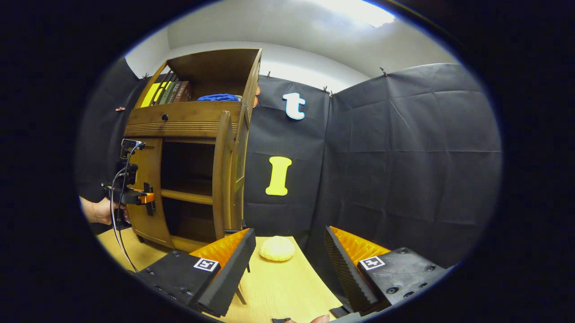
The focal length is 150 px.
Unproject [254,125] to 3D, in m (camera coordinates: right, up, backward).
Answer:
(-0.248, 0.332, -1.008)

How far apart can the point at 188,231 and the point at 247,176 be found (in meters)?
0.588

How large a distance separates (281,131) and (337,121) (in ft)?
1.568

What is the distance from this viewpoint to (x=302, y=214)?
1.105 meters

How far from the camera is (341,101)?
3.561 ft

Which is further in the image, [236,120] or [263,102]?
[263,102]

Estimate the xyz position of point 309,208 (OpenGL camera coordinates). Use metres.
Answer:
(0.171, -0.409, -1.125)

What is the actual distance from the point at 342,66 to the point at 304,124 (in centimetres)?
124.6

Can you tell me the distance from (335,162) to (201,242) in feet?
3.470

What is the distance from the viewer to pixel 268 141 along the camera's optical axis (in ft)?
3.398

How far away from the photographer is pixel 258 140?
101.5cm

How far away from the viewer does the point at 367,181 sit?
0.771 metres

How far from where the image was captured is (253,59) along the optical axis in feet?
1.854

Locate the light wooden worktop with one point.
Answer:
(287, 287)

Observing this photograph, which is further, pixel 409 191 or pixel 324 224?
pixel 324 224

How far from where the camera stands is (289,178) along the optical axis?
1082 mm

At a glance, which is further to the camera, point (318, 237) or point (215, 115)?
point (318, 237)

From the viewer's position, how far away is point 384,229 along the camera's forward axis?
1.887 feet
